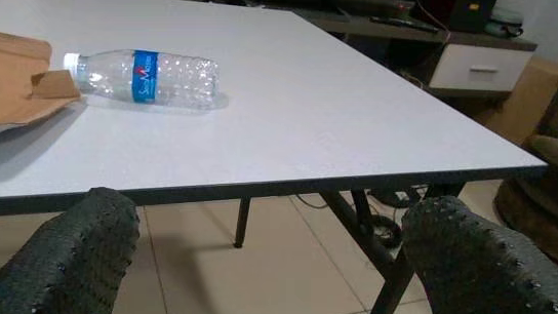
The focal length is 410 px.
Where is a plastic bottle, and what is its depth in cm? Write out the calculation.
Location: (138, 76)
Opposite edges: (66, 68), (217, 84)
Size in pixels = √((217 - 66)² + (84 - 68)²) = 152 px
Actual size ≈ 15.1 cm
Distance = focal length × actual size / size in pixels = 410 × 15.1 / 152 = 40.7 cm
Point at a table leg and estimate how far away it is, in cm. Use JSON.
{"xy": [243, 210], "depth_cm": 122.4}
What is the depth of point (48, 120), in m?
0.375
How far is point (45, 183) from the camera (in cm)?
30.1
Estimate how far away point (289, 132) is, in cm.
43.1
